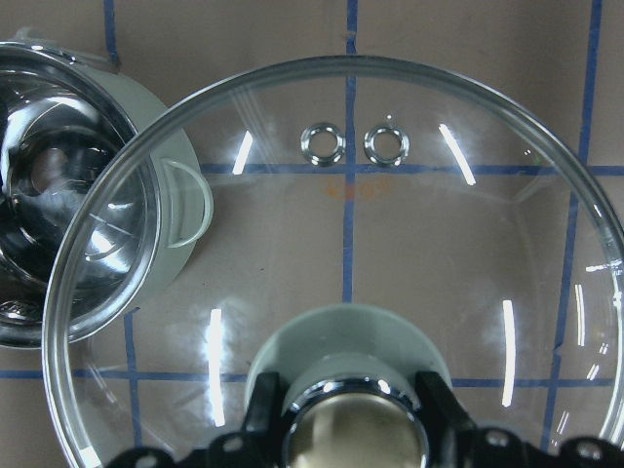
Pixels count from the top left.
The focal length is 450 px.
The spot at pixel (295, 295) and the spot at pixel (495, 441): which is further from the camera? Reply in plain English. Answer: Seen from the camera, of the spot at pixel (295, 295) and the spot at pixel (495, 441) the further one is the spot at pixel (295, 295).
How far back from the lens is the spot at pixel (466, 152)? Reply in plain English. Answer: From where the picture was taken, the spot at pixel (466, 152) is about 46.1 centimeters away.
Camera distance of the spot at pixel (502, 82)? Reply in plain English. Answer: The estimated depth of the spot at pixel (502, 82) from the camera is 44.8 centimeters.
From the viewpoint of this shot, is the spot at pixel (128, 327) under 80 centimeters away? True or false? Answer: True
How far off is the spot at pixel (128, 327) from the spot at pixel (229, 342)? Reply in plain English. Answer: A string stretched from the spot at pixel (229, 342) to the spot at pixel (128, 327) would measure 11.5 centimeters.
Find the distance between the spot at pixel (466, 152) and the spot at pixel (495, 441). Reply in plain English. Answer: A straight line from the spot at pixel (466, 152) to the spot at pixel (495, 441) would be 39.3 centimeters long.
